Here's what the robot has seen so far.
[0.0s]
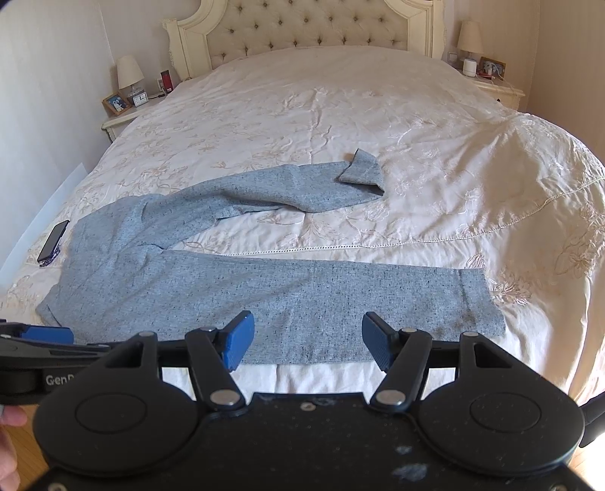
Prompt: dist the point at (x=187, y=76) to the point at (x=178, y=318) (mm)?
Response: 1979 millimetres

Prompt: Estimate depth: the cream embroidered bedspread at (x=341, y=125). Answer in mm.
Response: 799 millimetres

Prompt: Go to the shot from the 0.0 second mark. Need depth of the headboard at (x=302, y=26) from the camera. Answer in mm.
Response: 1412 millimetres

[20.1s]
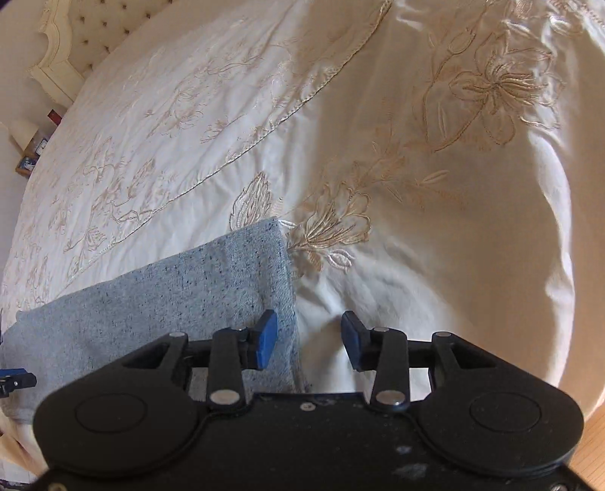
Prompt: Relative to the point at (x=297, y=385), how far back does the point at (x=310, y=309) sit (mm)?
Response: 28 millimetres

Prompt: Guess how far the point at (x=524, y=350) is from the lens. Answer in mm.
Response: 103 millimetres

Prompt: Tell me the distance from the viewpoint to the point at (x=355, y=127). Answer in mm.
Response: 210 millimetres

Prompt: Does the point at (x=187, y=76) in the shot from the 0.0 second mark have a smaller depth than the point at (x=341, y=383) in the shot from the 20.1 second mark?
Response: nope

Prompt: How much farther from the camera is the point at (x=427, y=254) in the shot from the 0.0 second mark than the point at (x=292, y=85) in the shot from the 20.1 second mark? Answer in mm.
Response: 181 millimetres

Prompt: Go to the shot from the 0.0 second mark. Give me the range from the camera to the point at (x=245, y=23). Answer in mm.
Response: 1382 millimetres

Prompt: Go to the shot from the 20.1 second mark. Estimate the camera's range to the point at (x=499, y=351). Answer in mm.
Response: 114 millimetres

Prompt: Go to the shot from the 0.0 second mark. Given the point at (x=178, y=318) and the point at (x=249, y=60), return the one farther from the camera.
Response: the point at (x=249, y=60)

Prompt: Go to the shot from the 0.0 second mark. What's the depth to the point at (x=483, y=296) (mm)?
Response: 388 millimetres

